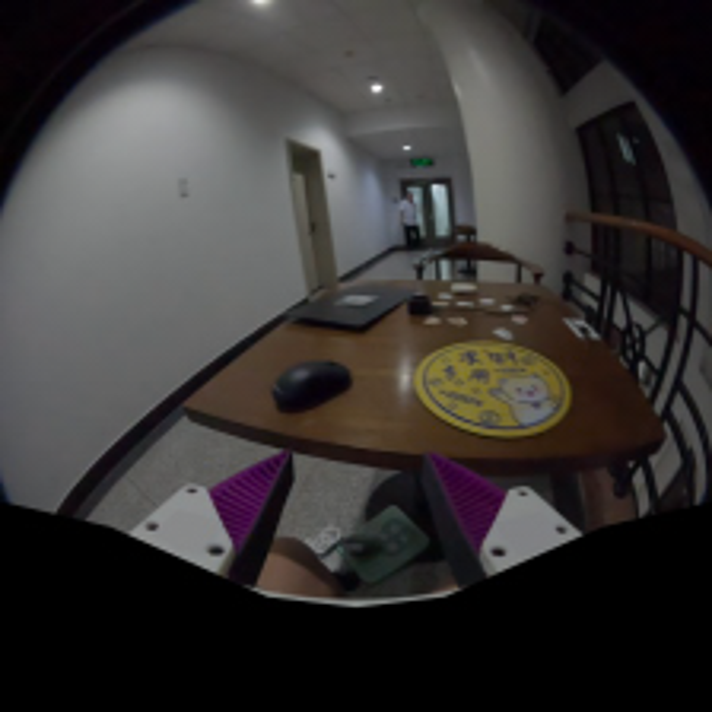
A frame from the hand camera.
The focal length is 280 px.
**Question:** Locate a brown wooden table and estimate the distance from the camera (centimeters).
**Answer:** (367, 408), 26 cm

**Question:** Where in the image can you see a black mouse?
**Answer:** (309, 383)

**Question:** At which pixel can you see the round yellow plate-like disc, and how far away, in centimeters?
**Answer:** (494, 389), 25 cm

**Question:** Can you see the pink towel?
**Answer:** No.

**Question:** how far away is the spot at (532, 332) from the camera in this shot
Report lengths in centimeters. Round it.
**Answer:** About 36 cm.

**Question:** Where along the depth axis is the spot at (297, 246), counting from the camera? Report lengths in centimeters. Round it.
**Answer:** About 257 cm.

